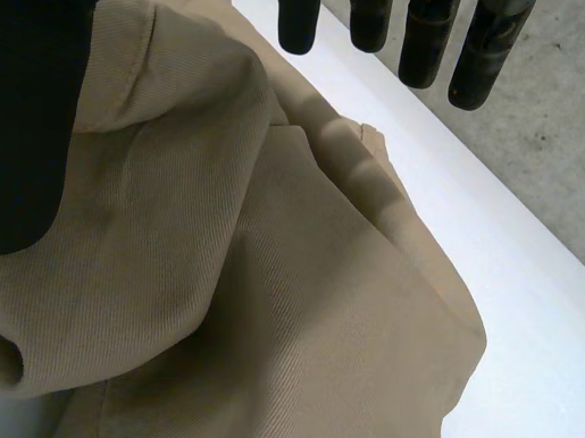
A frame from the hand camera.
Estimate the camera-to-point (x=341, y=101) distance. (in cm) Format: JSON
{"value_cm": 48.8}
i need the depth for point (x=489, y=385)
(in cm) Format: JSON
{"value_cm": 27.4}
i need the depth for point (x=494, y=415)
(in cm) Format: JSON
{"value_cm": 25.7}
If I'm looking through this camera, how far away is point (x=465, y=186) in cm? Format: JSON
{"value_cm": 52.3}
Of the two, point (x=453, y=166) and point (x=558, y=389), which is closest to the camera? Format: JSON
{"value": "point (x=558, y=389)"}
